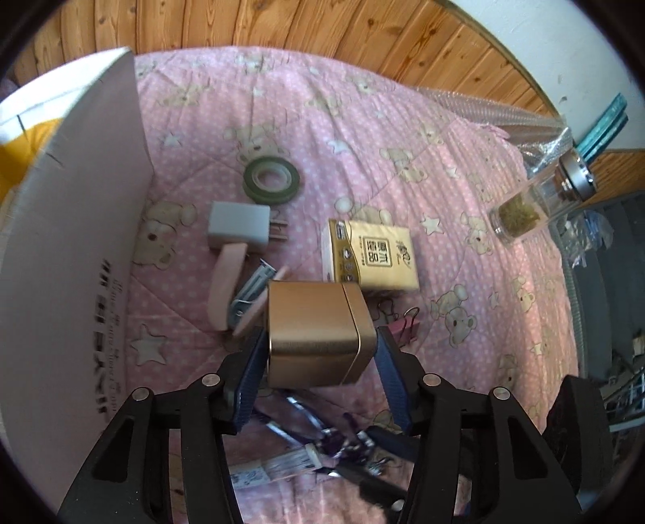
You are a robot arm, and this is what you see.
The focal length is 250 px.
So how far away from us is the spot at pixel x=250, y=406 in this picture? Use a full sentence.
Answer: As far as I can tell, the spot at pixel x=250, y=406 is 8.0 cm from the camera.
Distance of the spot at pixel x=402, y=142 from the lens? Use a full sentence.
Answer: The spot at pixel x=402, y=142 has a depth from the camera of 29.3 cm.
Tell which is farther away: the spot at pixel x=295, y=65 or the spot at pixel x=121, y=315. Use a full sentence.
Answer: As for the spot at pixel x=295, y=65 and the spot at pixel x=121, y=315, the farther away is the spot at pixel x=295, y=65.
